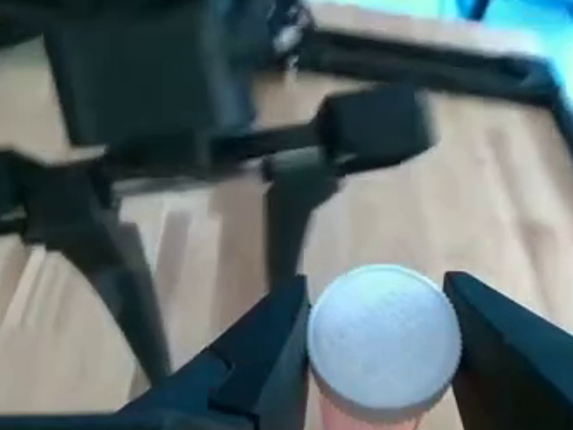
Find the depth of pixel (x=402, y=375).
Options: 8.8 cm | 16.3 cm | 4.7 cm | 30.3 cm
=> 8.8 cm
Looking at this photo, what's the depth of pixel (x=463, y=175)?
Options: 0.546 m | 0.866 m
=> 0.546 m
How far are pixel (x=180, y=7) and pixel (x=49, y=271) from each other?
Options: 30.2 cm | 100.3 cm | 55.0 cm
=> 30.2 cm
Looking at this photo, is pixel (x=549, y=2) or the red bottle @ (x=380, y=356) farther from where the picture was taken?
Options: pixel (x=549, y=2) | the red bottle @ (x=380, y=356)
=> pixel (x=549, y=2)
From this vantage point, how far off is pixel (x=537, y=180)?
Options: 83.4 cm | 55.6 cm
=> 55.6 cm
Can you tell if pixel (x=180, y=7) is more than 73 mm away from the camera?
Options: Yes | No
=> Yes
